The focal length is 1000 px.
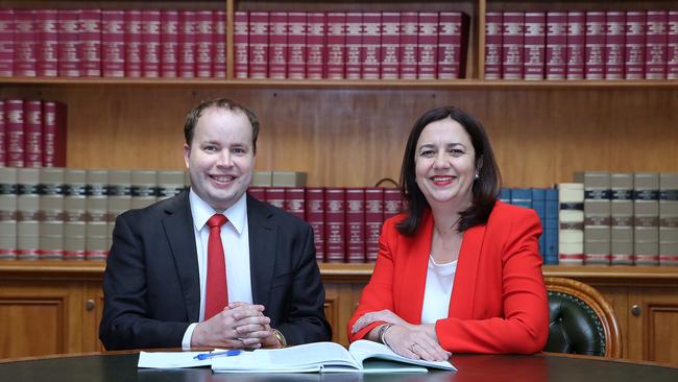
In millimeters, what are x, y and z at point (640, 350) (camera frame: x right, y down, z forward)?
(1127, 593, 3725)

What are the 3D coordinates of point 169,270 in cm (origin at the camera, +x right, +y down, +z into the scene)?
(-43, 20, 255)

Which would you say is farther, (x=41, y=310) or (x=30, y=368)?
(x=41, y=310)

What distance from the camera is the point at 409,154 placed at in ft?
8.93

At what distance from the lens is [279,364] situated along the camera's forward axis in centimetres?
193

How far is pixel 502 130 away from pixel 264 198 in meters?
1.04

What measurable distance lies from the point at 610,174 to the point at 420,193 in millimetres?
1308

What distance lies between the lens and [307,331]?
100 inches

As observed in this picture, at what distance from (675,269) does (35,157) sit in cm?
247

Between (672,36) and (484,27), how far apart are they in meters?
0.71

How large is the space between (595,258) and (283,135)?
1.36m

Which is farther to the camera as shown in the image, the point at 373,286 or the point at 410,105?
the point at 410,105

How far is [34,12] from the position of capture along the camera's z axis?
3.88 metres

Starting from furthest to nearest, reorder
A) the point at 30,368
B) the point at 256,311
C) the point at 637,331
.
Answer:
the point at 637,331, the point at 256,311, the point at 30,368

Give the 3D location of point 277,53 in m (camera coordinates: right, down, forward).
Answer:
(-0.23, -0.53, 3.82)

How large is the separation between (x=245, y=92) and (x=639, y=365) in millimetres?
2481

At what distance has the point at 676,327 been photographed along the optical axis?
3717 millimetres

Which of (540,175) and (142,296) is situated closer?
(142,296)

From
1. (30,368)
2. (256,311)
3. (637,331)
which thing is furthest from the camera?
(637,331)

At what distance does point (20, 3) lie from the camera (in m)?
4.16

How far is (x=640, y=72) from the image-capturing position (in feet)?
12.4

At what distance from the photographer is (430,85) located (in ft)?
12.3

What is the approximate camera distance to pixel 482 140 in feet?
8.74
